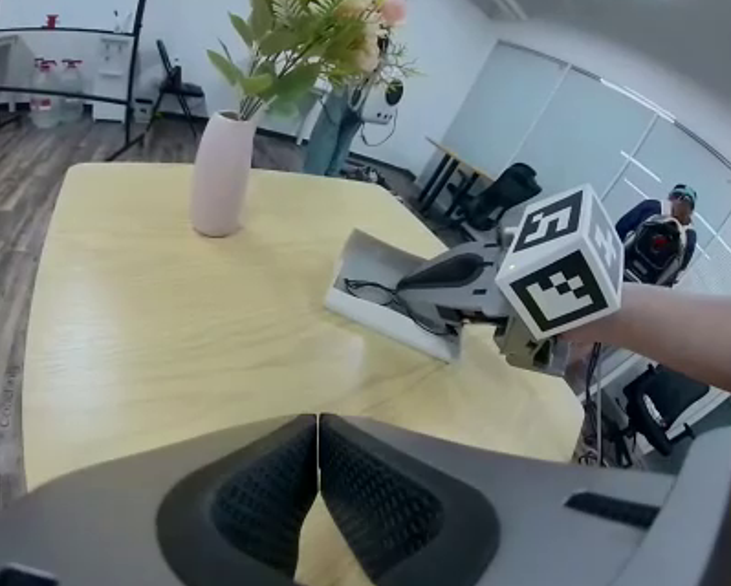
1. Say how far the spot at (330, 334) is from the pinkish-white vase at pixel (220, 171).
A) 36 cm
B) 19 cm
B
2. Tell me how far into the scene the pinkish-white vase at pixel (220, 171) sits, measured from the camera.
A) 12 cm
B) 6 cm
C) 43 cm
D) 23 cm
D
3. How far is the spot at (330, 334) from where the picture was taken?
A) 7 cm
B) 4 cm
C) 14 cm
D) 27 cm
D
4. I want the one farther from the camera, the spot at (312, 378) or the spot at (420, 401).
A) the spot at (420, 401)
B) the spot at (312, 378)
A
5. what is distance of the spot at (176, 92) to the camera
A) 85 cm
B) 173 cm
B
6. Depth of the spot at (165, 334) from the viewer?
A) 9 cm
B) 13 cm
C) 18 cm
C
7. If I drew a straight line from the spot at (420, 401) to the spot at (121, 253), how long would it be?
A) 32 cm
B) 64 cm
A
